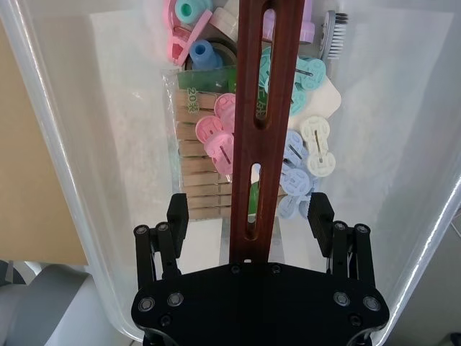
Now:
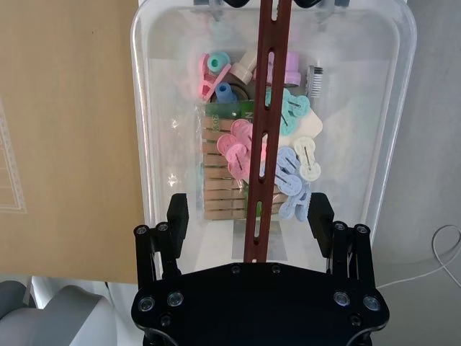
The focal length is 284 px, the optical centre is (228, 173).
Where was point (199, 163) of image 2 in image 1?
[174, 151]
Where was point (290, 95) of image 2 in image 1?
[299, 59]
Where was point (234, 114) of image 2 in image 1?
[219, 85]
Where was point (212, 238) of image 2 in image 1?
[199, 232]
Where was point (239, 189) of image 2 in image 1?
[228, 183]
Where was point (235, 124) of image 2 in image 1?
[220, 100]
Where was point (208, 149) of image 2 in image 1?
[185, 135]
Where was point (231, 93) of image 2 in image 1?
[213, 55]
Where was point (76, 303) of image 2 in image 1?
[61, 284]
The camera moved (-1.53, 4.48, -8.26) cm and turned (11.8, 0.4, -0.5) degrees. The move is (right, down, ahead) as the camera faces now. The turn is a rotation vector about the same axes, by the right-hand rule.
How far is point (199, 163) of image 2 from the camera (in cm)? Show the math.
In image 1: (174, 151)
Lens distortion: small
Corrected for the turn = (174, 151) rotated by (-11.8, -0.4, 0.5) degrees = (172, 209)
Shift in y = 209 − 163 = 46 px
Pixels from centre = 209 − 173 = 36 px
Depth = (focal length × move down − pixels from centre × move ahead) / shift = (284 × 4.48 − 36 × (-8.26)) / 46 = (1272.32 − (-297.36)) / 46 = 1569.68 / 46 = 34.1 cm
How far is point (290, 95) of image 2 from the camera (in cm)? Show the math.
In image 1: (299, 59)
Lens distortion: small
Corrected for the turn = (299, 59) rotated by (-11.8, -0.4, 0.5) degrees = (294, 123)
Shift in y = 123 − 95 = 28 px
Pixels from centre = 123 − 173 = -50 px
Depth = (focal length × move down − pixels from centre × move ahead) / shift = (284 × 4.48 − (-50) × (-8.26)) / 28 = (1272.32 − 413) / 28 = 859.32 / 28 = 30.7 cm
